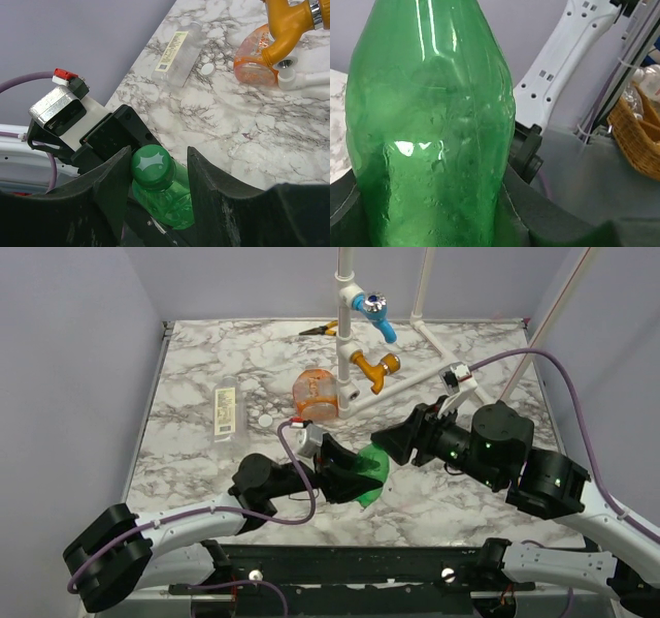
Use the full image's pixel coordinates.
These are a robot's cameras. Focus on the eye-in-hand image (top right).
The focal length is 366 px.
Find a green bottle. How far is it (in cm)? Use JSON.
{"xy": [431, 127], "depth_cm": 9.3}
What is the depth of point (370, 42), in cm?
9.7
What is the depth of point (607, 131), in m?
0.797
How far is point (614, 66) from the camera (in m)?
0.702
